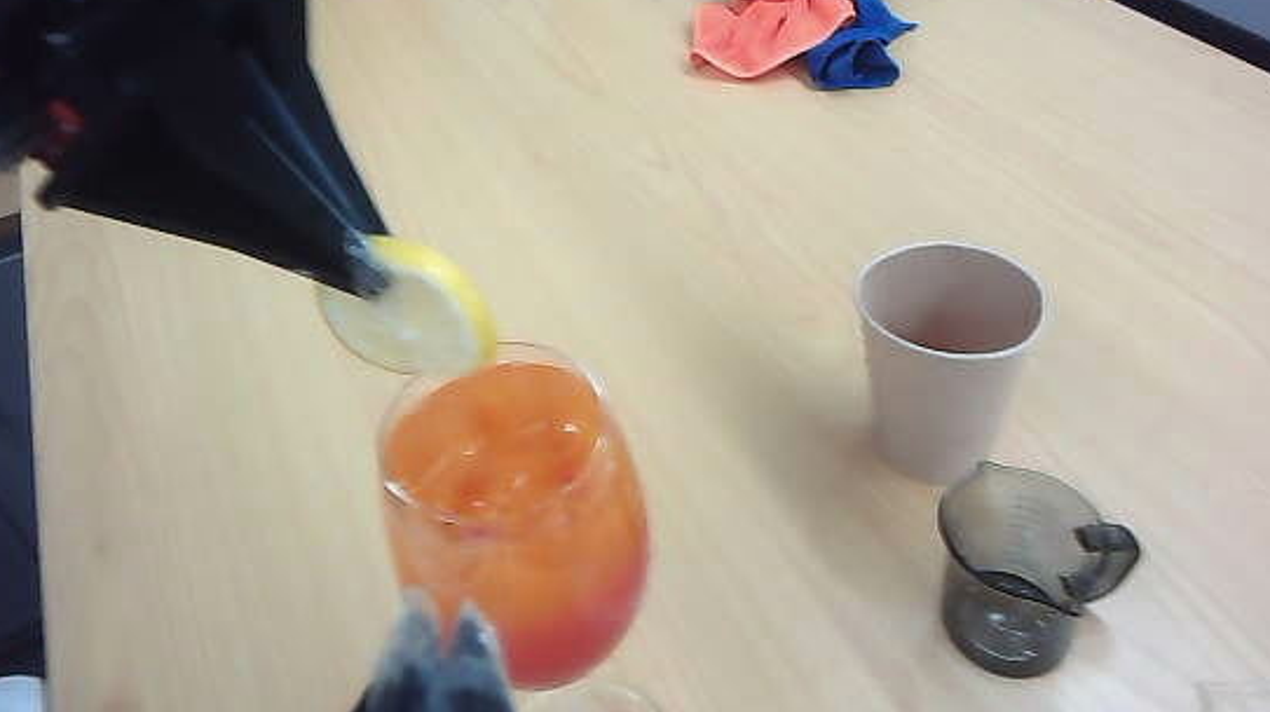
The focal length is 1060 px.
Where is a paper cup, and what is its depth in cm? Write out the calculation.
Pixel: (952, 310)
Endpoints: (887, 460), (971, 246)
Span in the image = sqrt((971 - 887)^2 + (460 - 246)^2) = 230 px
Real span ≈ 10.6 cm
Distance from the camera = focal length * real span / span in the image = 1060 * 10.6 / 230 = 48.9 cm
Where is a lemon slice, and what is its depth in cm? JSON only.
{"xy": [427, 322], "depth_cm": 28.8}
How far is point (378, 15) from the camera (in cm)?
96.7
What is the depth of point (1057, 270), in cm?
59.0
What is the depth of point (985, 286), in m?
0.478
